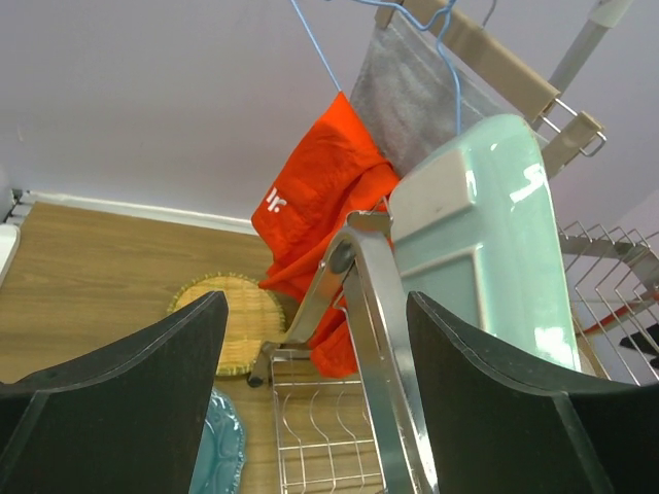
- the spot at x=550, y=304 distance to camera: 192 millimeters
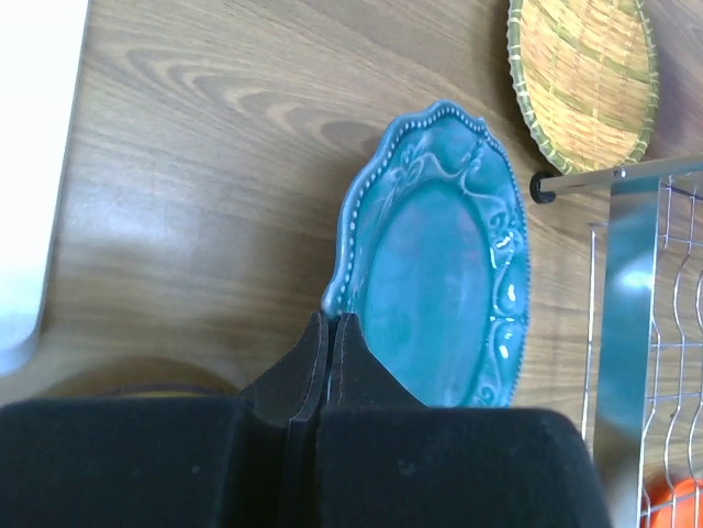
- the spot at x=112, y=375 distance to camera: 186 millimeters
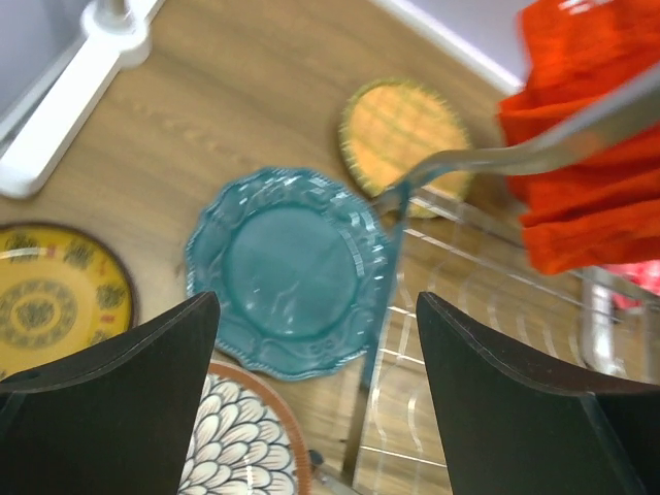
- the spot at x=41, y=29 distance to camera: 381 millimeters
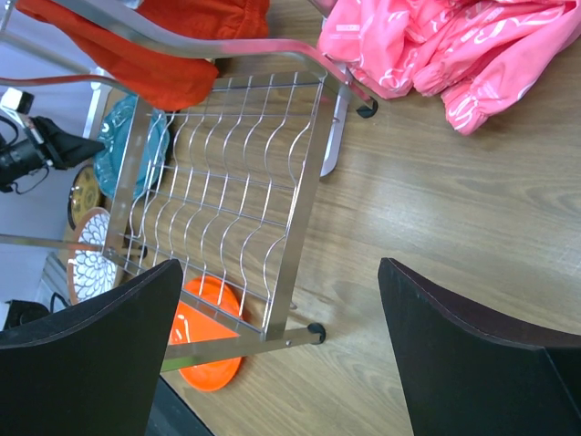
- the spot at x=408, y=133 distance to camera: 371 millimeters
